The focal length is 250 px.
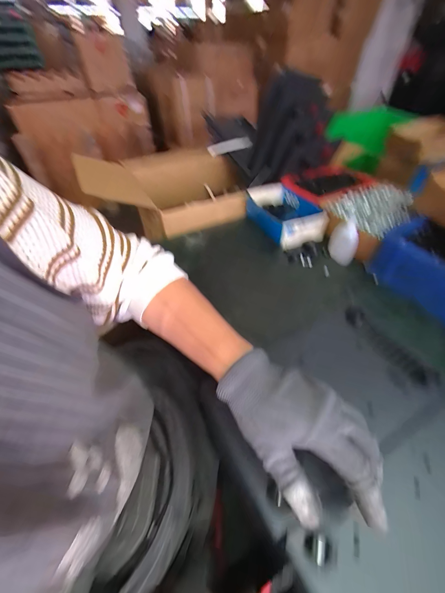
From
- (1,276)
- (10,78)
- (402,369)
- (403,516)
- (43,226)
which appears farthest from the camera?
(10,78)

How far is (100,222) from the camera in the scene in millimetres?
261

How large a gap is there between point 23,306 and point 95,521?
160mm

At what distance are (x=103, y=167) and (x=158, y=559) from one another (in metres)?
0.781

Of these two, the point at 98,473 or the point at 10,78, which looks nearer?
the point at 98,473

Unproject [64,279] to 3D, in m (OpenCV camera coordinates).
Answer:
(-0.142, -0.016, 0.224)

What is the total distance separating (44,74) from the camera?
6.149ft

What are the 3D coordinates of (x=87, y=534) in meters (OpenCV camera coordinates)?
(-0.093, 0.164, 0.172)

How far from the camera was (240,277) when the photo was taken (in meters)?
0.458

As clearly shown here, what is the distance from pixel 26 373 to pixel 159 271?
0.169 metres

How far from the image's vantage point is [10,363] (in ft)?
0.500

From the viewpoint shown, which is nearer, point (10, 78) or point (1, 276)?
point (1, 276)

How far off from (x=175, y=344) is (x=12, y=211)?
18.6cm

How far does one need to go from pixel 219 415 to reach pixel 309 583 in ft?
0.466

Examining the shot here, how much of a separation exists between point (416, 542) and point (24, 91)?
118.37 inches

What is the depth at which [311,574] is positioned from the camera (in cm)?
19.4

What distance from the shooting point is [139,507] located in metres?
0.256

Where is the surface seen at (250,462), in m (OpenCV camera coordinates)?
(0.028, 0.165, 0.247)

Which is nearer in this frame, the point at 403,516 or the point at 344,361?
the point at 403,516

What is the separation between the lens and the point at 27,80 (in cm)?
187.8

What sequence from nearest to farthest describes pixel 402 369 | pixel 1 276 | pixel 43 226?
pixel 1 276 → pixel 43 226 → pixel 402 369

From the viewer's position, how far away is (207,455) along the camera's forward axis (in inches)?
16.18

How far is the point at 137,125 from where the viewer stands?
1830 millimetres
